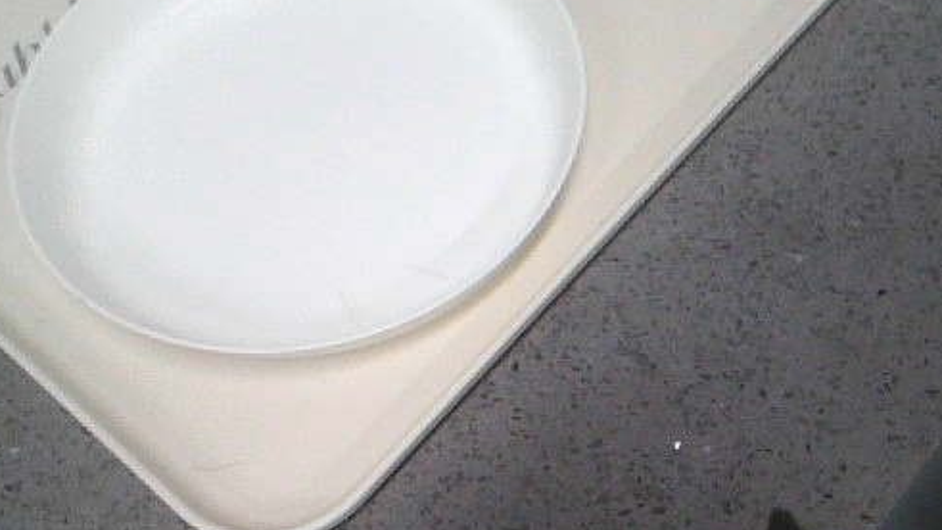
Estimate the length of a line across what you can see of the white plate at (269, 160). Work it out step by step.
True span ≈ 17.6 cm
Opposite edges: (10, 162), (570, 162)
Span in the image = 570 - 10 = 560 px
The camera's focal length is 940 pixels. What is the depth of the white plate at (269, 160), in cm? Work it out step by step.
Distance = focal length * true span / span in the image = 940 * 17.6 / 560 = 29.5 cm
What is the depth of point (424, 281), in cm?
29.3
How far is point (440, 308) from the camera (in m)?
0.284
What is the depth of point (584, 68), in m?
0.308
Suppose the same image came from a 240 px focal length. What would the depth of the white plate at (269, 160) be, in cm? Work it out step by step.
Distance = focal length * true span / span in the image = 240 * 17.6 / 560 = 7.5 cm
